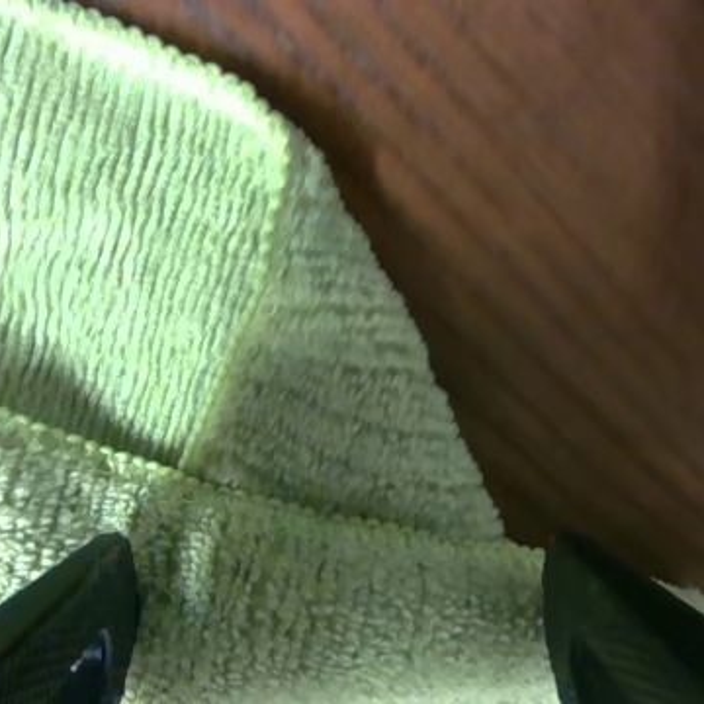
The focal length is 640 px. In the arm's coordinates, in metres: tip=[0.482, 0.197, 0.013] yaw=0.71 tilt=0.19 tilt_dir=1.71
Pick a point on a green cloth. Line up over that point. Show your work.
Green cloth: pixel (69, 341)
Going straight down, the gripper lands at: (326, 562)
Error right in the picture: about -0.039 m
Error up in the picture: about 0.035 m
Picture right, in the arm's axes = (cos(yaw), sin(yaw)) = (cos(0.71), sin(0.71)) = (0.758, 0.652)
Picture up, in the arm's axes = (-sin(yaw), cos(yaw)) = (-0.652, 0.758)
Move = error right * picture right + error up * picture up = -0.039 * (0.758, 0.652) + 0.035 * (-0.652, 0.758) = (-0.052, 0.001) m
New position = tip + move = (0.482, 0.197) + (-0.052, 0.001) = (0.430, 0.198) m
Length of the move = sqrt((-0.052)^2 + 0.001^2) = 0.052 m
Already lined up (within 0.02 m)? 0.052 >= 0.02, so no
